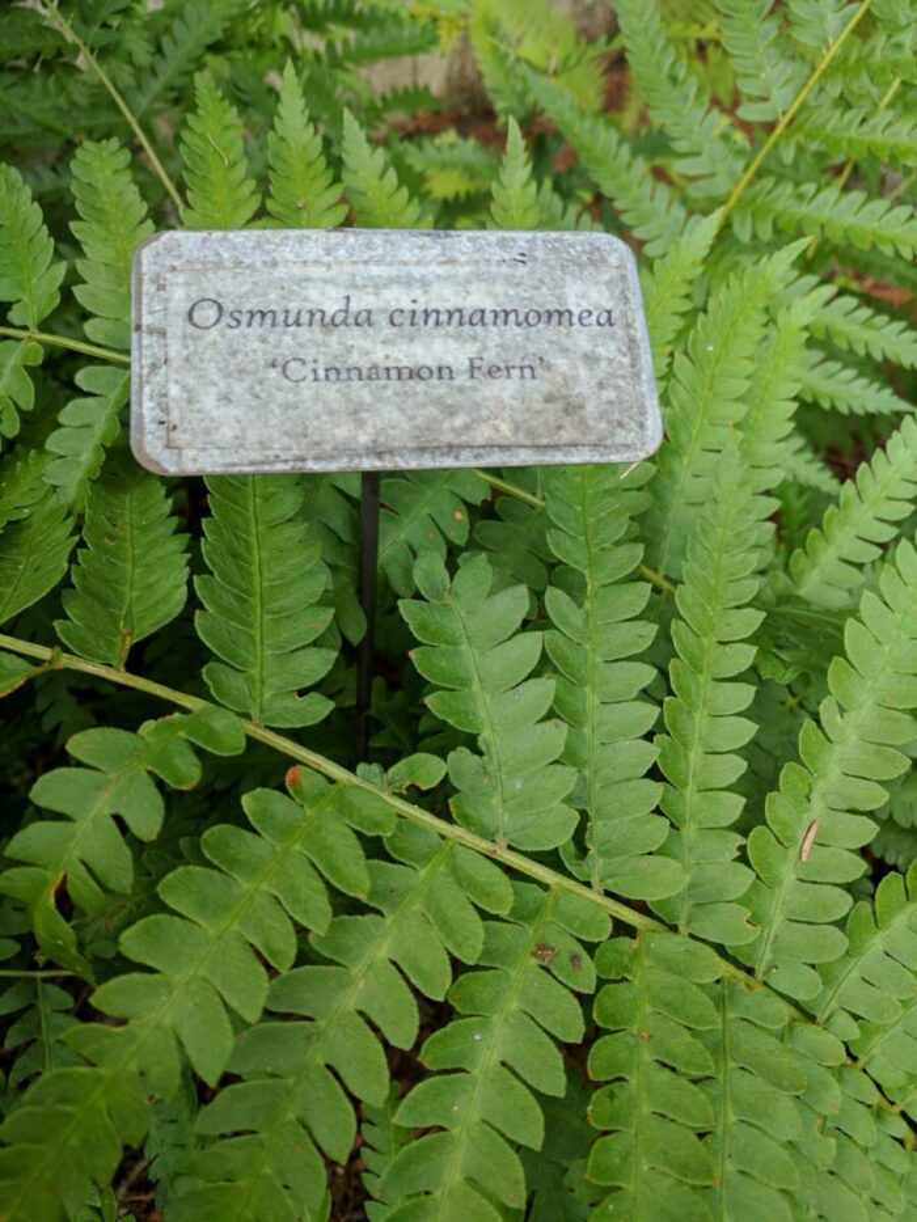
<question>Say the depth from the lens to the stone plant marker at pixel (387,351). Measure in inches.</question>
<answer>9.8 in</answer>
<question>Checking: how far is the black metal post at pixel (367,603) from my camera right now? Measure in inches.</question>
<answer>11.0 in</answer>
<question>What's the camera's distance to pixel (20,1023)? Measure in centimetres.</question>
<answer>27.8 cm</answer>
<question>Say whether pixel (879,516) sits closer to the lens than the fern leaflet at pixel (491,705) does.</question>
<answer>No</answer>
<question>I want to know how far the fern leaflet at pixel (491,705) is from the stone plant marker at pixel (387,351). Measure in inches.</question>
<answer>2.8 in</answer>
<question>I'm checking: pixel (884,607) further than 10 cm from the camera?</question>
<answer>Yes</answer>
